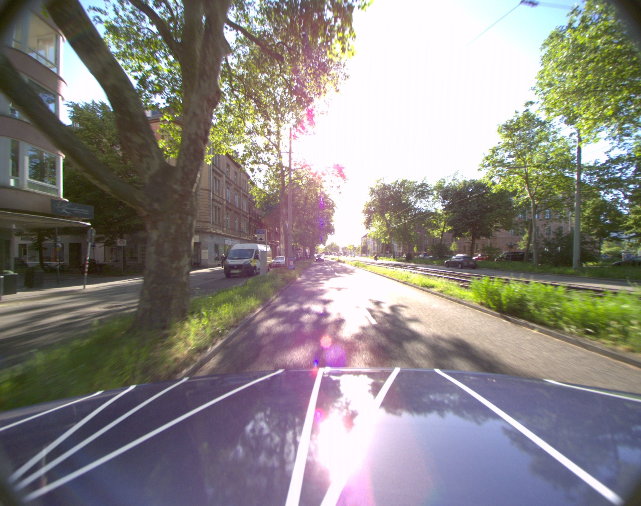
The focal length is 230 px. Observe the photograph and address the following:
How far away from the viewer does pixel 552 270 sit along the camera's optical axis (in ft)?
60.0

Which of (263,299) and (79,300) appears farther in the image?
(79,300)

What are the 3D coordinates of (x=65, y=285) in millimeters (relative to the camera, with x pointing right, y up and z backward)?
(-15048, -1764, -13218)

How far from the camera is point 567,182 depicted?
22054mm

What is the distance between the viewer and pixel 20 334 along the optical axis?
199 inches

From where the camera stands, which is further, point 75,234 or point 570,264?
point 75,234

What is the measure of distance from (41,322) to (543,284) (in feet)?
65.7

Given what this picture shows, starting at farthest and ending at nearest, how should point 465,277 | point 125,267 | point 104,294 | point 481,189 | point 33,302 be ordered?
point 481,189, point 125,267, point 465,277, point 104,294, point 33,302

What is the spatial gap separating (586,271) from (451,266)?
11.6 metres

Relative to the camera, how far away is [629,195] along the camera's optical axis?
1908cm

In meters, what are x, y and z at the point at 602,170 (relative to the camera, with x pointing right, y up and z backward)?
(25.49, 7.66, -20.41)

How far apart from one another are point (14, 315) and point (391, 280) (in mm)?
14517

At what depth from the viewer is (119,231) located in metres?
21.0

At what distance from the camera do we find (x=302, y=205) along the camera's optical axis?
4151 centimetres

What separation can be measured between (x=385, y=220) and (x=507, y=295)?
5455 centimetres

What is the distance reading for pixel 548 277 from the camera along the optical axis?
50.6ft

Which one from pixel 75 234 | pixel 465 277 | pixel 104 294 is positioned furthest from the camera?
pixel 75 234

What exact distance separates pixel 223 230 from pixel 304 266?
13.1m

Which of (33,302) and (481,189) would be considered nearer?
(33,302)

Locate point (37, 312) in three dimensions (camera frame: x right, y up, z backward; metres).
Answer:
(-8.71, -1.75, -6.90)

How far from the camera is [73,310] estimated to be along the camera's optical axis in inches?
284

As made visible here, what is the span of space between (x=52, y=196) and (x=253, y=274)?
9935mm

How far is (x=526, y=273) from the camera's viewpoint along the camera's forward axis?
1971 centimetres
